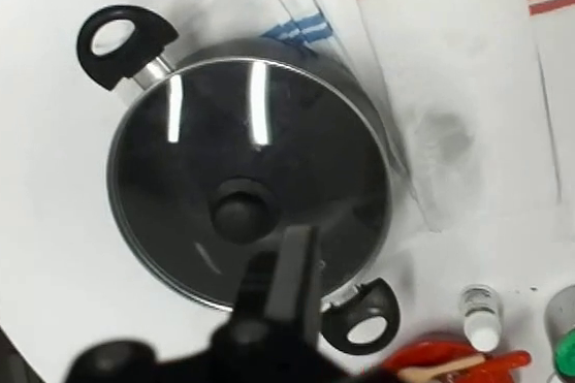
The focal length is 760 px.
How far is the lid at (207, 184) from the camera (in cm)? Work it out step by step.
Real size ≈ 24.7 cm
Opposite edges: (111, 201), (382, 156)
Size in the image = sqrt((382 - 111)^2 + (201 - 156)^2) = 275 px
Depth = focal length * real size / size in the image = 760 * 24.7 / 275 = 68.3 cm
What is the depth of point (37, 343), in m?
0.862
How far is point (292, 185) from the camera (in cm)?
63.4
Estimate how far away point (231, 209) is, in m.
0.600
